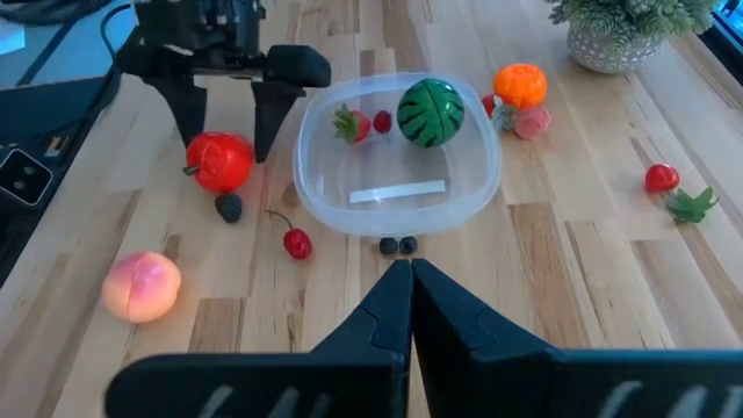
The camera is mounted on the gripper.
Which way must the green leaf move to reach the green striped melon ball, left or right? left
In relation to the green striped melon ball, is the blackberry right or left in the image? left
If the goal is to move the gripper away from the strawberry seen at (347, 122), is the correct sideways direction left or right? right
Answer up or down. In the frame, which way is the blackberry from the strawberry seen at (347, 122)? down
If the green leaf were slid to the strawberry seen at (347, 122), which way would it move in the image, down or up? up
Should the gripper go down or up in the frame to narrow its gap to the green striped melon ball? up
